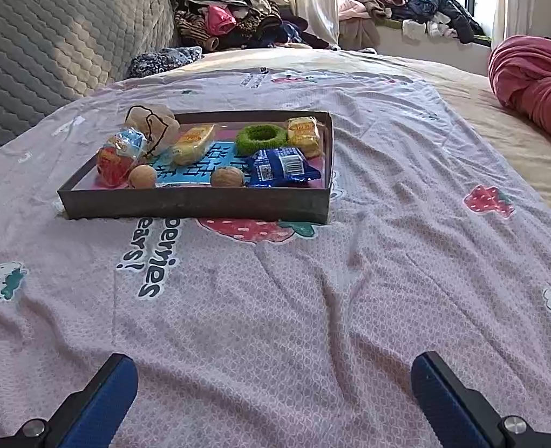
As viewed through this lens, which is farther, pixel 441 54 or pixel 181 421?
pixel 441 54

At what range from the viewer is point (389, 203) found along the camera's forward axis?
1.022ft

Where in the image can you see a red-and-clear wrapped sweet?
(117, 157)

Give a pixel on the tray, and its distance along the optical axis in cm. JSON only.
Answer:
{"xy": [193, 203], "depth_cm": 30.8}

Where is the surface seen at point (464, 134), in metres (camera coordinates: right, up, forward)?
(0.317, 0.159, 0.481)

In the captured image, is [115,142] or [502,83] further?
[502,83]

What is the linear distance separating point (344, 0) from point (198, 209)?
266.4 cm

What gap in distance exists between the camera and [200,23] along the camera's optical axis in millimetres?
1588

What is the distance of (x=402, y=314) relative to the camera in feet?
0.64

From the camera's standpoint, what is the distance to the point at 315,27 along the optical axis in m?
2.12

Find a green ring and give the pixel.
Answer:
(256, 138)

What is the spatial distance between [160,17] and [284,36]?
0.75 m

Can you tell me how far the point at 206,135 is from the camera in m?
0.41

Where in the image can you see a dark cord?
(150, 120)

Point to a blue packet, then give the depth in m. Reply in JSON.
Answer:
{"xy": [279, 166], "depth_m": 0.333}

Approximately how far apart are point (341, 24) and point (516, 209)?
2.50 metres

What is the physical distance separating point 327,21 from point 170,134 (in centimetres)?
226.8

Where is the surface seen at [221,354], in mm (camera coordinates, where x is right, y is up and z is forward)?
(-31, -74, 176)

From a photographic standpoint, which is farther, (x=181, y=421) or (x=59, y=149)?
(x=59, y=149)

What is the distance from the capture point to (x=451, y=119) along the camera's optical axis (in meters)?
0.54

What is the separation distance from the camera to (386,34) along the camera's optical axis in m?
2.33

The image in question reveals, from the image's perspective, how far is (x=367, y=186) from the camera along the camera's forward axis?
0.34 m

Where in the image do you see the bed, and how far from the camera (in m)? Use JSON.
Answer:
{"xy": [333, 314], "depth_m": 0.198}
